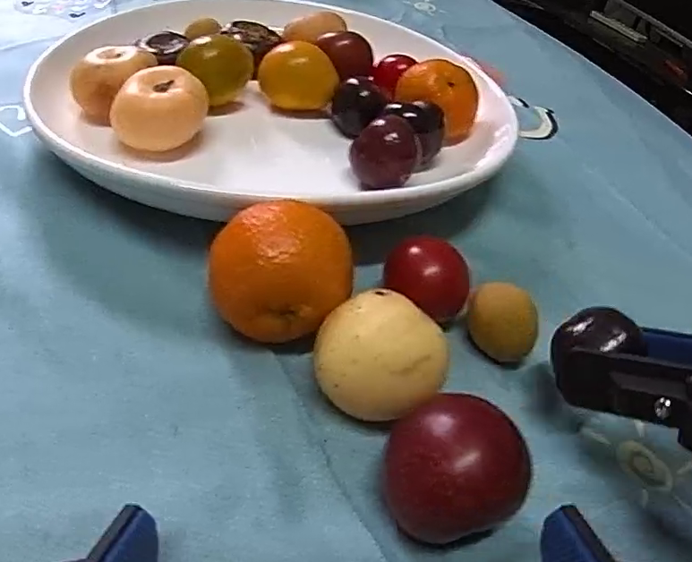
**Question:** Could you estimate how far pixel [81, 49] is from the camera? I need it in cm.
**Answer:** Looks like 27.3 centimeters.

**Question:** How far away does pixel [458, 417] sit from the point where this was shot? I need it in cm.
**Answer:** Depth: 13.3 centimeters.

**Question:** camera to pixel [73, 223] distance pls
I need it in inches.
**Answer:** It's about 8.0 inches away.

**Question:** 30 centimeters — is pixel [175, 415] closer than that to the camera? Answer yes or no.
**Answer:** yes

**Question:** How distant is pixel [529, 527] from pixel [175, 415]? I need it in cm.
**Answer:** roughly 10.9 centimeters

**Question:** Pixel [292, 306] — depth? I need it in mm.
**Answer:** Estimated at 159 millimeters.

